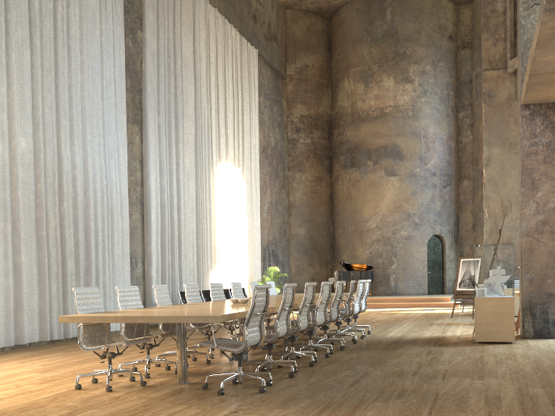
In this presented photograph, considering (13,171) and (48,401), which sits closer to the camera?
(48,401)

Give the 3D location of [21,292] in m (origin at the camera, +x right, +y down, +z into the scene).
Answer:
(-4.10, 1.37, 10.75)

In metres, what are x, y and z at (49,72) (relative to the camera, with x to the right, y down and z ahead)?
(-3.93, -2.30, 12.09)

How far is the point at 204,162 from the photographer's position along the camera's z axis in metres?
18.3

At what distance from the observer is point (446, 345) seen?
32.8 feet

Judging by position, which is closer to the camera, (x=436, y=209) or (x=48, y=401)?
(x=48, y=401)

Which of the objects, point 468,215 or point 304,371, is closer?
point 304,371

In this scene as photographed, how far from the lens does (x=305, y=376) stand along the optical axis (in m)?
7.11

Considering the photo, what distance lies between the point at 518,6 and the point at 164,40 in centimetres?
821

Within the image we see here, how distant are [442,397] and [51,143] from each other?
8.71 meters

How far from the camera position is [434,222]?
82.3 feet

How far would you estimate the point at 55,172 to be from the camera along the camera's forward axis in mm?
11957

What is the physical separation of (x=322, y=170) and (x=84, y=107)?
15.3 meters

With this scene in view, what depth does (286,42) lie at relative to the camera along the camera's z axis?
89.1 ft

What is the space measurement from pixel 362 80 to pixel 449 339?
16.7 metres

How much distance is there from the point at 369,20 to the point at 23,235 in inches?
726

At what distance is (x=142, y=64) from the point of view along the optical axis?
51.2 feet

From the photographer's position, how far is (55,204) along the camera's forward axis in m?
11.9

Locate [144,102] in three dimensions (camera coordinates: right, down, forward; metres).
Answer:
(-2.97, -2.31, 15.49)

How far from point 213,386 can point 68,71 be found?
26.4 feet

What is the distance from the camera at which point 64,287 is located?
39.2ft

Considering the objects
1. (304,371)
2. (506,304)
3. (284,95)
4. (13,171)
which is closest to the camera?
(304,371)

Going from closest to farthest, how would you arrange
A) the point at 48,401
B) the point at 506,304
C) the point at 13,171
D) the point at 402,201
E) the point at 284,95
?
the point at 48,401 → the point at 506,304 → the point at 13,171 → the point at 402,201 → the point at 284,95
